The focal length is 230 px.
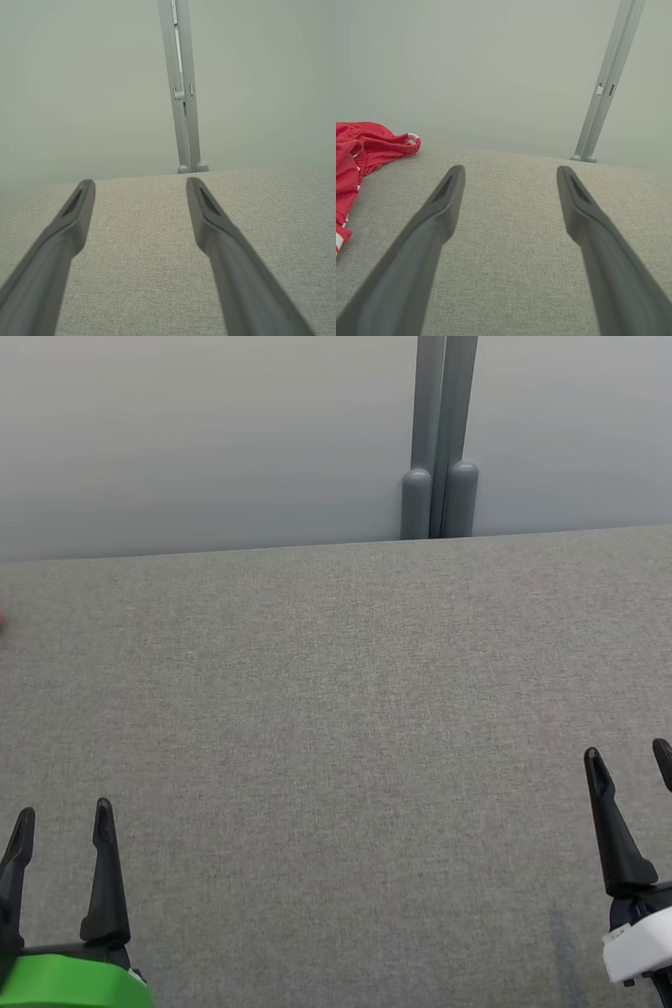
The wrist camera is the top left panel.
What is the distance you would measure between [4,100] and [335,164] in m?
0.97

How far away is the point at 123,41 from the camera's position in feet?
2.17

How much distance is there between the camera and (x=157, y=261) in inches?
11.08

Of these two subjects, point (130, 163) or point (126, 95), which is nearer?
point (126, 95)

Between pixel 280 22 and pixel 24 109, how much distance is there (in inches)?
32.95

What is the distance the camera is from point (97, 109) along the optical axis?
0.75 metres

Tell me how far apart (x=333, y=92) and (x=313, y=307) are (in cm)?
67.3

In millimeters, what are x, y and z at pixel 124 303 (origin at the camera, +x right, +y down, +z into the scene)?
(-45, 144, 237)

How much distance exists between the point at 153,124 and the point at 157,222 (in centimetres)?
47.9

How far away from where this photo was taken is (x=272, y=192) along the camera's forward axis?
1.280ft

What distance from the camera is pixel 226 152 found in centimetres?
80.0

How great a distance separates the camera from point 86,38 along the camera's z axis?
2.159 feet

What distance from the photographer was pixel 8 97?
742mm

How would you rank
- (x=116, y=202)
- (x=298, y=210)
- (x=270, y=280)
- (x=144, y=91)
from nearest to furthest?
(x=270, y=280), (x=298, y=210), (x=116, y=202), (x=144, y=91)

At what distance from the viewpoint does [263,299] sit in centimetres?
6.3

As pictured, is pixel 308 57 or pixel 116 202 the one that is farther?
pixel 308 57

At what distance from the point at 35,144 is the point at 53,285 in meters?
0.90

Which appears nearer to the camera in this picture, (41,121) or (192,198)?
(192,198)

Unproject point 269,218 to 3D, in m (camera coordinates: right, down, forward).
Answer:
(0.136, 0.069, 0.334)

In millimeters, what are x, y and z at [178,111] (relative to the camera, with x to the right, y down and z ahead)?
(32, -179, 747)

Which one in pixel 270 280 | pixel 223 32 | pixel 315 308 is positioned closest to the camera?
pixel 270 280

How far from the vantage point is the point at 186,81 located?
0.71m

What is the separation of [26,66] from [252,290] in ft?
2.89
